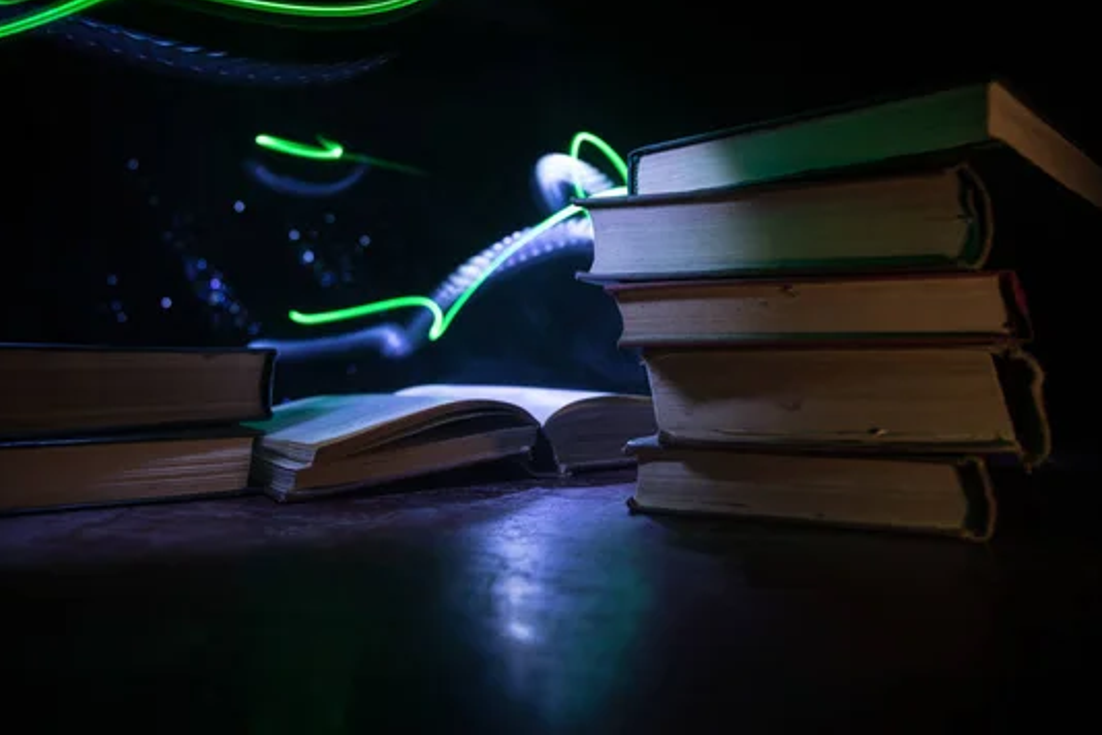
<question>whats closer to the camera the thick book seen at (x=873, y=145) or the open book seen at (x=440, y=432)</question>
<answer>the thick book</answer>
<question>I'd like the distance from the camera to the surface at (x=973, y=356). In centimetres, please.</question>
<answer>53.1 cm</answer>
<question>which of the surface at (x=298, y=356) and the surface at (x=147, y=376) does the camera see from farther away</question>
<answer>the surface at (x=298, y=356)</answer>
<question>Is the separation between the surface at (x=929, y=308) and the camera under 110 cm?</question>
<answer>yes</answer>
